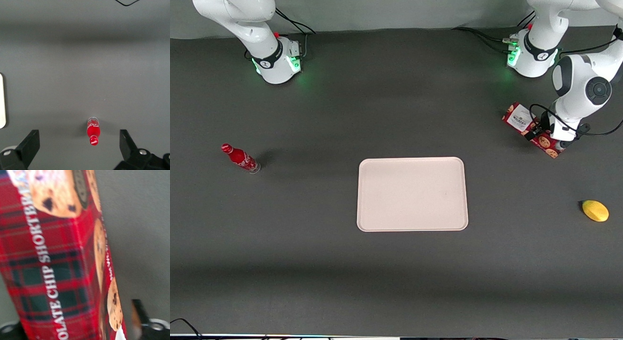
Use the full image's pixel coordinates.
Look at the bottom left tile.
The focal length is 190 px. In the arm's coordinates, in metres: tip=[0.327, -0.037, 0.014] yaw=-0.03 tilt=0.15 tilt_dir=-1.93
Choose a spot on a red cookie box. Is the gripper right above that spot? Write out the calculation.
Red cookie box: pixel (50, 246)
Where the gripper would land: (88, 292)
Error right in the image ≈ -0.004 m
Error up in the image ≈ 0.076 m
Image right, in the arm's axes = (cos(yaw), sin(yaw)) = (cos(-0.03), sin(-0.03)) = (1.000, -0.030)
Image up, in the arm's axes = (-sin(yaw), cos(yaw)) = (0.030, 1.000)
Move = error right × image right + error up × image up = -0.004 × (1.000, -0.030) + 0.076 × (0.030, 1.000) = (-0.002, 0.076) m
New position = tip + move = (0.327, -0.037) + (-0.002, 0.076) = (0.325, 0.039) m
Distance to move = √((-0.002)² + 0.076²) = 0.076 m
Lined up (within 0.02 m)? 0.076 ≥ 0.02, so no
